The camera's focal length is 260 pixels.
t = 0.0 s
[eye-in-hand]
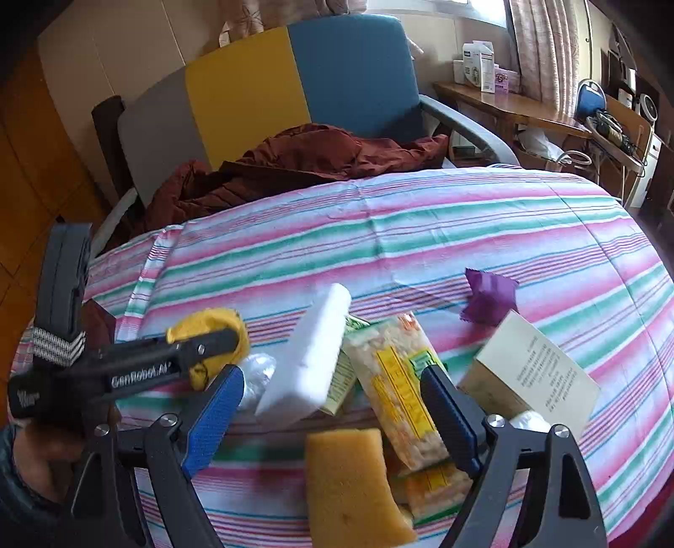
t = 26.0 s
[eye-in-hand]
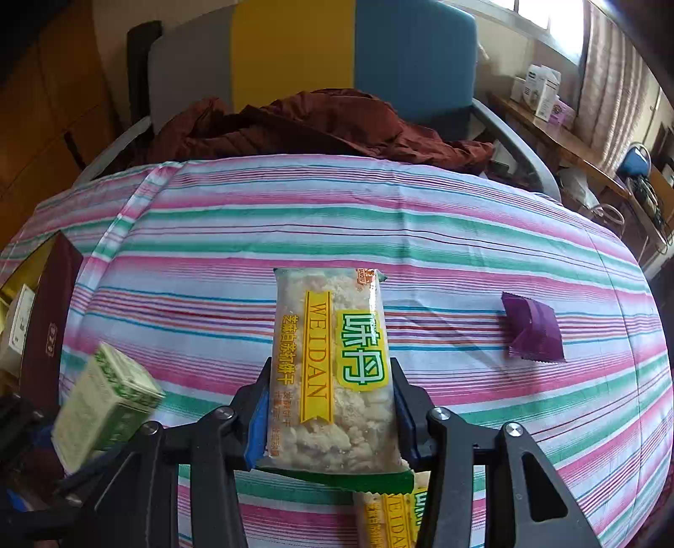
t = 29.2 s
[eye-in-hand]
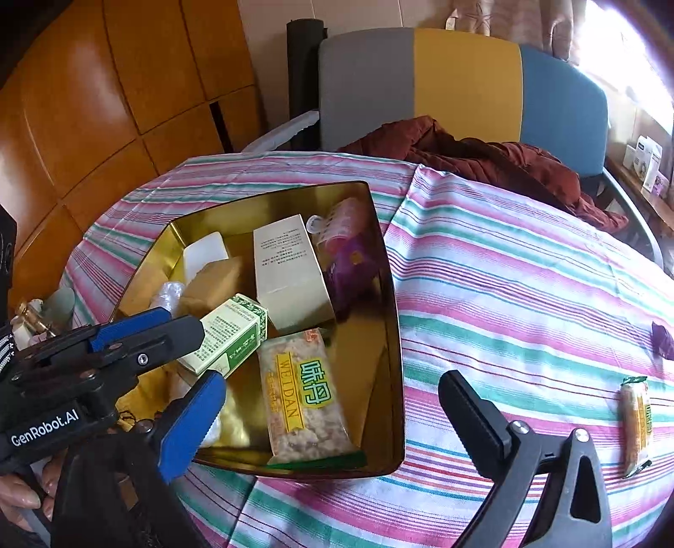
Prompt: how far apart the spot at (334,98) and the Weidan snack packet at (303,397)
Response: My estimate is 103.7cm.

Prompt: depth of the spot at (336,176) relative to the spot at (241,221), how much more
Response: It's 7.9cm deeper.

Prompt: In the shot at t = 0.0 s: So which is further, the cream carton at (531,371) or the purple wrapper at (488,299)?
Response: That's the purple wrapper.

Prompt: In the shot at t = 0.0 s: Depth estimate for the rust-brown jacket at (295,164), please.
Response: It's roughly 43.4cm from the lens.

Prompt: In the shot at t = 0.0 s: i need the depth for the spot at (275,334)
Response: 23.2cm or so.

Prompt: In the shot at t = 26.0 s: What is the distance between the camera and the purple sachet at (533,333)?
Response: Its depth is about 14.1cm.

